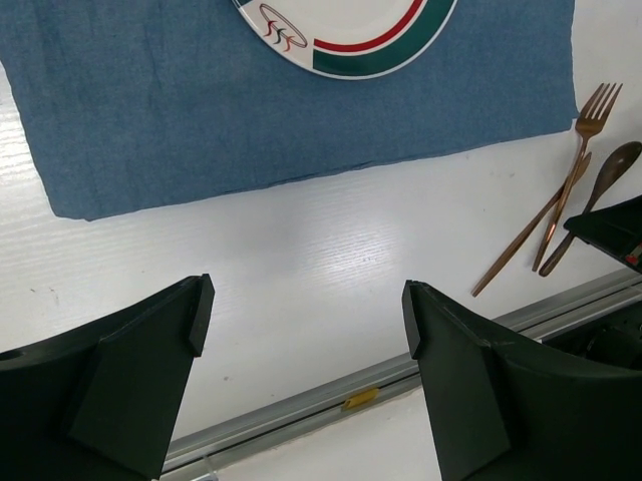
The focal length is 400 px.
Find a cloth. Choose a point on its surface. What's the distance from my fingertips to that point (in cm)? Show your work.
Where the fingertips would meet: pixel (305, 288), depth ~ 14.9 cm
Cloth: pixel (154, 102), depth ~ 26.9 cm
Ahead = object depth - fingertip depth = 26.9 - 14.9 = 12.0 cm
Right of the fingertips ~ -10.8 cm
Down from the fingertips ~ -11.4 cm
Total distance = sqrt(ahead**2 + right**2 + down**2) = sqrt(12.0**2 + (-10.8)**2 + (-11.4)**2) = 19.8 cm
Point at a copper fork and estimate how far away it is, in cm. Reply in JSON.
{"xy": [589, 124], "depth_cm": 42.2}
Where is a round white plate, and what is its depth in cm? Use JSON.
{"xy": [339, 39], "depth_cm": 30.0}
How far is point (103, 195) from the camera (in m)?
0.273
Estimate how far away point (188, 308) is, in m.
0.134
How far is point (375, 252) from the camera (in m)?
0.376
